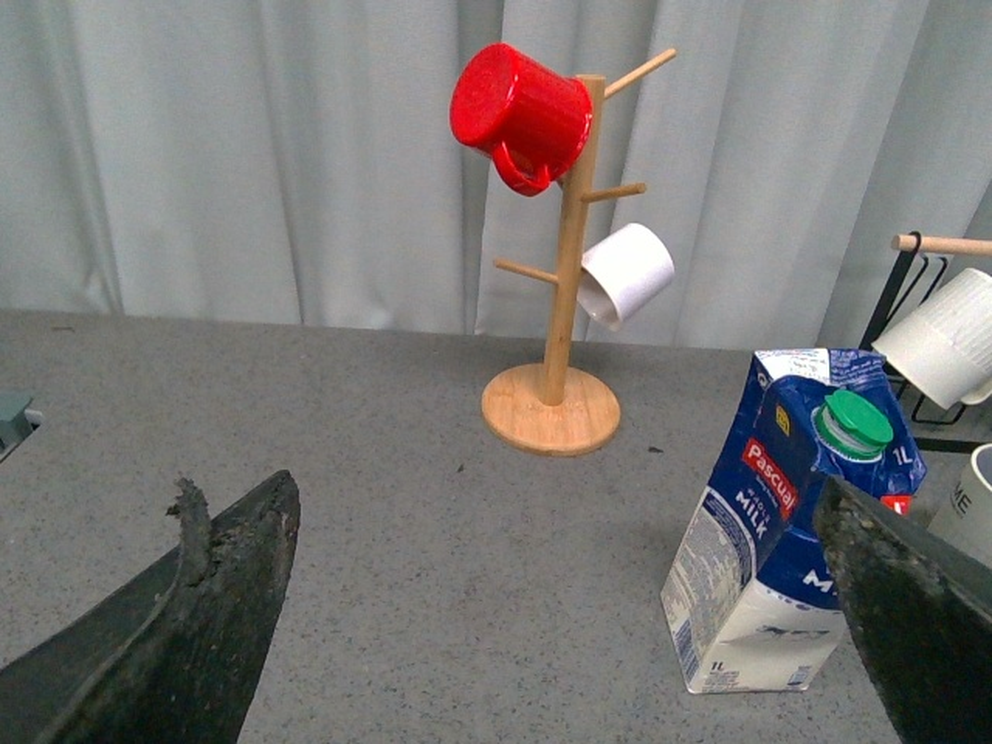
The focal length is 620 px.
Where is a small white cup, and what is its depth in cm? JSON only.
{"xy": [628, 267], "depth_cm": 49.7}
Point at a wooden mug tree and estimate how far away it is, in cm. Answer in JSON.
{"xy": [549, 406], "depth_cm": 57.0}
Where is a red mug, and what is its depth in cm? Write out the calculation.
Location: (524, 115)
Edge pixels: (454, 89), (580, 152)
Size in the image = √((580 − 454)² + (152 − 89)²) = 141 px
True size ≈ 9.3 cm
Distance from the camera = focal length × true size / size in the image = 620 × 9.3 / 141 = 40.9 cm
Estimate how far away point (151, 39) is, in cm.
53.8
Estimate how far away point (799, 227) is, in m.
0.619
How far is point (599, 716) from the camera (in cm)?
34.9
